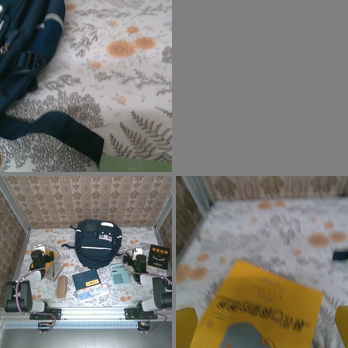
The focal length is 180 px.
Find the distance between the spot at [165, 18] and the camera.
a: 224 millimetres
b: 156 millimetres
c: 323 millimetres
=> c: 323 millimetres
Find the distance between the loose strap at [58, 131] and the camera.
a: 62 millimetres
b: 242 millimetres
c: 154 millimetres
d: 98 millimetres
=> c: 154 millimetres
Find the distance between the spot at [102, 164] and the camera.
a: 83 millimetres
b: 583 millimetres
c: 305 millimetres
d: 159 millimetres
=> d: 159 millimetres
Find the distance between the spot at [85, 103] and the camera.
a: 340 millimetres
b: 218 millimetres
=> b: 218 millimetres
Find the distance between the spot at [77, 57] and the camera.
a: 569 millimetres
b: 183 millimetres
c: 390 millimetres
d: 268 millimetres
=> d: 268 millimetres
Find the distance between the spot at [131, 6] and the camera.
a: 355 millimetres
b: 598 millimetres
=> a: 355 millimetres
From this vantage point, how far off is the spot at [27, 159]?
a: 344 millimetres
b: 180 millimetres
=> b: 180 millimetres
